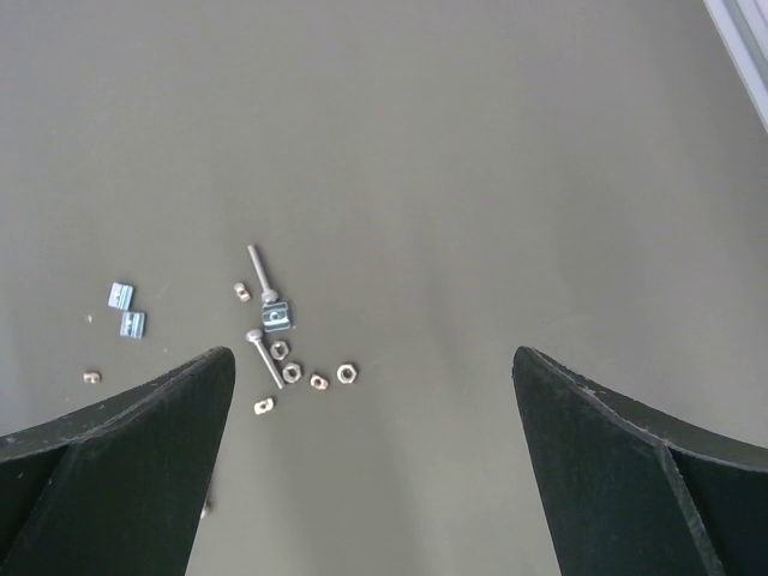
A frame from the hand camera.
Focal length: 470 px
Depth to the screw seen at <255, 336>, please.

~35.2 cm.

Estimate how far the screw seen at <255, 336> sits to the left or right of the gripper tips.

Left by 9.2 cm.

